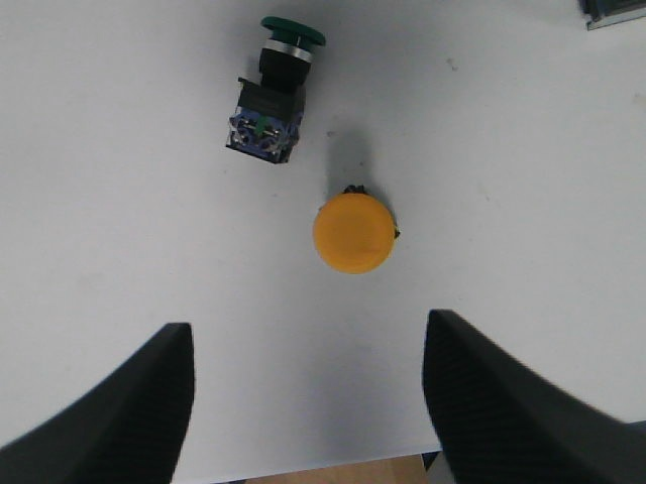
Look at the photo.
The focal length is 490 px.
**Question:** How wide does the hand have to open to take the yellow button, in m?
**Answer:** 0.038 m.

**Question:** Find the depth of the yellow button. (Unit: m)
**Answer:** 0.232 m.

